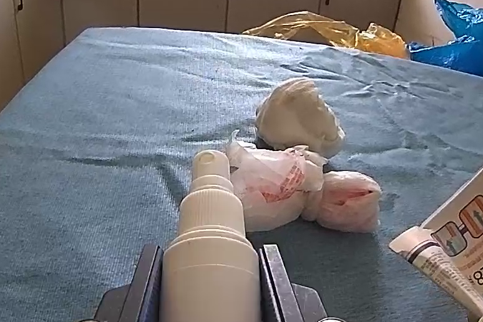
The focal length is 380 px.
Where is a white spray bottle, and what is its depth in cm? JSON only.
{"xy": [211, 316], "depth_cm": 9.0}
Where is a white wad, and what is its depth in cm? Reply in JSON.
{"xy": [301, 117], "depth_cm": 24.1}
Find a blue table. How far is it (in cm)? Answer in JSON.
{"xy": [27, 191], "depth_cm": 21.9}
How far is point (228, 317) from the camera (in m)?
0.09
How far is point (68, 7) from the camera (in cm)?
150.8
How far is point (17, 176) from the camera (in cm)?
23.0
